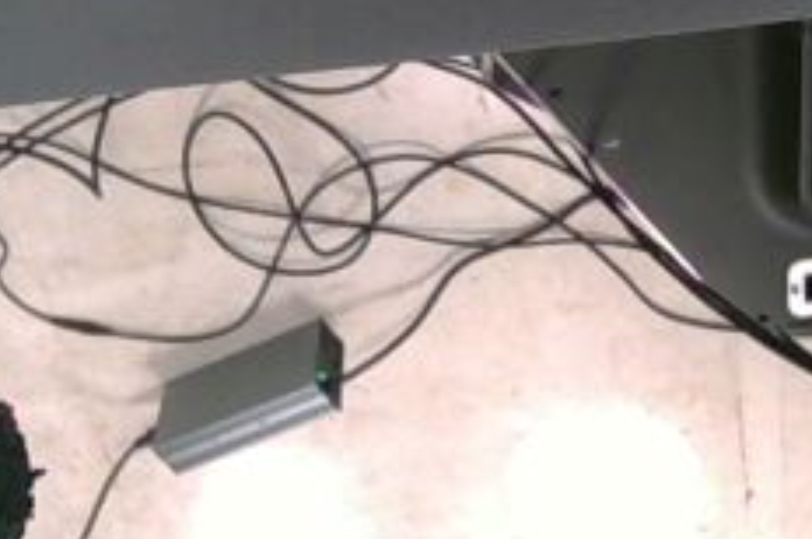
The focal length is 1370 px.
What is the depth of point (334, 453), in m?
1.547
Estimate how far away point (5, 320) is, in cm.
141.1
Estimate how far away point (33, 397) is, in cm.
147.8
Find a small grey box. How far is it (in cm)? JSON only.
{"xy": [267, 386], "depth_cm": 138.7}
